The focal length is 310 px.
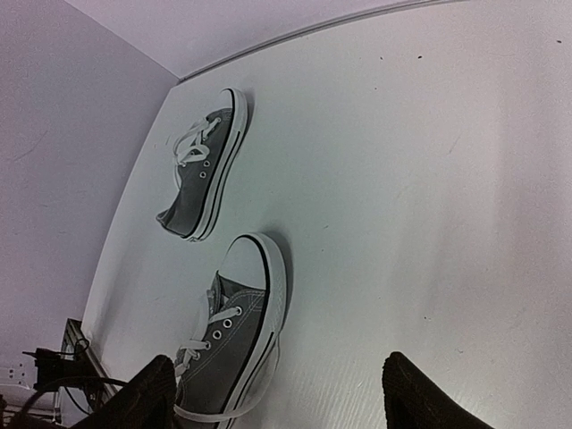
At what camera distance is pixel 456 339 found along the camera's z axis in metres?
0.197

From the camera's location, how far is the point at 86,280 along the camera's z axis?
27.07 inches

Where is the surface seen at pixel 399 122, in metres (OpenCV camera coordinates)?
(0.125, -0.097, 0.297)

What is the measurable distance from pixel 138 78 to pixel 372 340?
84.6 centimetres

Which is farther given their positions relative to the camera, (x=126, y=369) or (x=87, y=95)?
(x=87, y=95)

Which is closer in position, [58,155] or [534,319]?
[534,319]

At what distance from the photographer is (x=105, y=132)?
69.5 cm

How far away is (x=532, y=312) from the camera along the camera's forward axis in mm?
166

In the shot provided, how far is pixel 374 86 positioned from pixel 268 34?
1.104ft

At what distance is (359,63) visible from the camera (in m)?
0.362

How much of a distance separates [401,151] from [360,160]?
4.6 cm

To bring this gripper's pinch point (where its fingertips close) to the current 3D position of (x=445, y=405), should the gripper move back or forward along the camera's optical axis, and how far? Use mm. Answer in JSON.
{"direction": "back", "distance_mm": 35}

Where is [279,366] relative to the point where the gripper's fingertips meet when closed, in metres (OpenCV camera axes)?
(-0.003, 0.102, 0.191)

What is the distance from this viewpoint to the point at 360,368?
0.236 metres

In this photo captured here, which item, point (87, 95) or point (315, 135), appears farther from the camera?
point (87, 95)

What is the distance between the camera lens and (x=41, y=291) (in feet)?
1.952

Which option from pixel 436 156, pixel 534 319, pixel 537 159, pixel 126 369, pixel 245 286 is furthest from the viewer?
pixel 126 369

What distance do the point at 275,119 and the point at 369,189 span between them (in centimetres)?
19.9

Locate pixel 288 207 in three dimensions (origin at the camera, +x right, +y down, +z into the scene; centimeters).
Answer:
(1.0, -0.8, 35.2)

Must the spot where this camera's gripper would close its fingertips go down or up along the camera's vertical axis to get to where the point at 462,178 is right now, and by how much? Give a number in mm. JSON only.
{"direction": "up", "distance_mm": 84}

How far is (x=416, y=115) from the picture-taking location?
0.287m

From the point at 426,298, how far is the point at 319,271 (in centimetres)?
10.9

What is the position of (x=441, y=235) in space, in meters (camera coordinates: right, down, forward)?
(0.136, 0.017, 0.234)

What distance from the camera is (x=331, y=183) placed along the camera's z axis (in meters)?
0.327

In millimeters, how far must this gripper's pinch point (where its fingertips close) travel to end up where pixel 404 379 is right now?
39

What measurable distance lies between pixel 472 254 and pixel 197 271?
33.9 cm

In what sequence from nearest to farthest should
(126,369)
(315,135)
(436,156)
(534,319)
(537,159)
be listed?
(534,319) < (537,159) < (436,156) < (315,135) < (126,369)
